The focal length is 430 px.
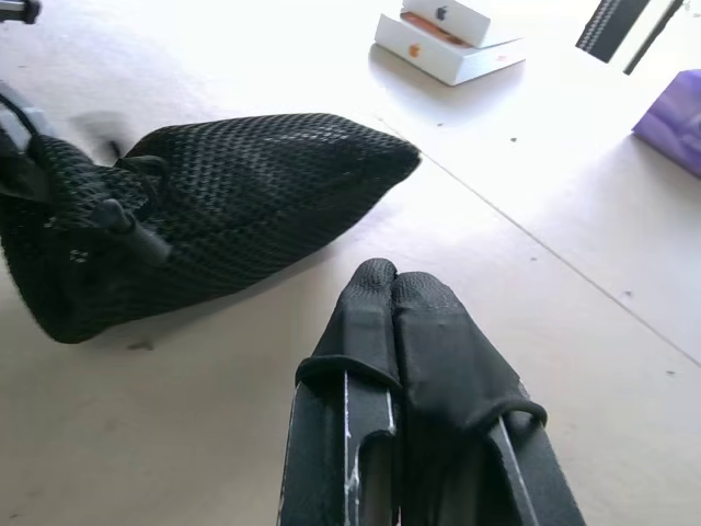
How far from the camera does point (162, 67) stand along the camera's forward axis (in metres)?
0.287

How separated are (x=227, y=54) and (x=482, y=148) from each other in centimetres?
19.8

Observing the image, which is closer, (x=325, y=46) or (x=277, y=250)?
(x=277, y=250)

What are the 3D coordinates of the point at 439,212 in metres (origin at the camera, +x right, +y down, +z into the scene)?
(0.054, -0.030, 0.245)

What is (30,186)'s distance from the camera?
0.444 feet

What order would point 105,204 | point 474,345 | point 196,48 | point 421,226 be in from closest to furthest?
point 474,345 → point 105,204 → point 421,226 → point 196,48

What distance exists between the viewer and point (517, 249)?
237 mm

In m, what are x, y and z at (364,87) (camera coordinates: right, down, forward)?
(0.015, -0.135, 0.326)

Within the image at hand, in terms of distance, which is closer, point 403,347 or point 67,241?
point 403,347

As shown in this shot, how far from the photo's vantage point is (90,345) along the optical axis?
15.5 centimetres

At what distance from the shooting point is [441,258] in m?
0.220

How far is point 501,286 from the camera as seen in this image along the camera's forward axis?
0.705 feet

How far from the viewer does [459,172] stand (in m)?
0.276

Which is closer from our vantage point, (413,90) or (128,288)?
(128,288)

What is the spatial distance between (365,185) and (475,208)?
98mm

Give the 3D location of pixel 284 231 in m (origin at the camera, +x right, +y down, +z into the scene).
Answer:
(-0.023, -0.013, 0.167)

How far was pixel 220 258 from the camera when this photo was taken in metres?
0.152

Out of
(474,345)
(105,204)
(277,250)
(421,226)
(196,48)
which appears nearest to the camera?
(474,345)

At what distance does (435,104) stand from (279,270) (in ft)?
0.708

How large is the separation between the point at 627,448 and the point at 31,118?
25.0 centimetres

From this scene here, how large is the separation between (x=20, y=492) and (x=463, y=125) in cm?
31.6

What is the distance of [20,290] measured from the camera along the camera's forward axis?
14.2 centimetres

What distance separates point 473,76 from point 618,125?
13.6 cm
